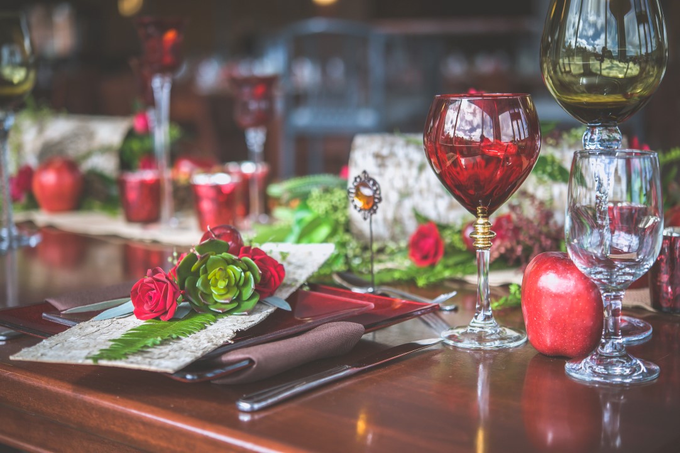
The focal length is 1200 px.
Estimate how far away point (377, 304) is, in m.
1.074
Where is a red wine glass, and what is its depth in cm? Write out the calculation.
Location: (482, 182)
Opposite edges: (482, 94), (484, 347)
Apparent size = √((484 − 482)² + (347 − 94)²) = 253 px
True size ≈ 20.9 cm
Distance from the camera = focal length × true size / apparent size = 1200 × 20.9 / 253 = 99.1 cm
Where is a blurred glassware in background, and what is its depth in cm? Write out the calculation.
Location: (161, 84)
Opposite edges: (159, 17), (167, 225)
Apparent size = √((167 − 159)² + (225 − 17)²) = 208 px
True size ≈ 28.6 cm
Distance from the camera = focal length × true size / apparent size = 1200 × 28.6 / 208 = 165.0 cm
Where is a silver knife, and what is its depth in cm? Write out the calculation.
Location: (328, 377)
Opposite edges: (238, 408), (440, 338)
Apparent size = √((440 − 238)² + (408 − 338)²) = 214 px
True size ≈ 16.1 cm
Distance from the camera = focal length × true size / apparent size = 1200 × 16.1 / 214 = 90.3 cm
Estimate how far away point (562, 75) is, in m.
1.041
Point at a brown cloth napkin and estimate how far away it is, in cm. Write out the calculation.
Location: (293, 351)
Opposite edges: (212, 380), (363, 329)
Apparent size = √((363 − 212)² + (380 − 329)²) = 159 px
True size ≈ 12.3 cm
Distance from the camera = focal length × true size / apparent size = 1200 × 12.3 / 159 = 92.8 cm
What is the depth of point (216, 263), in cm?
100.3
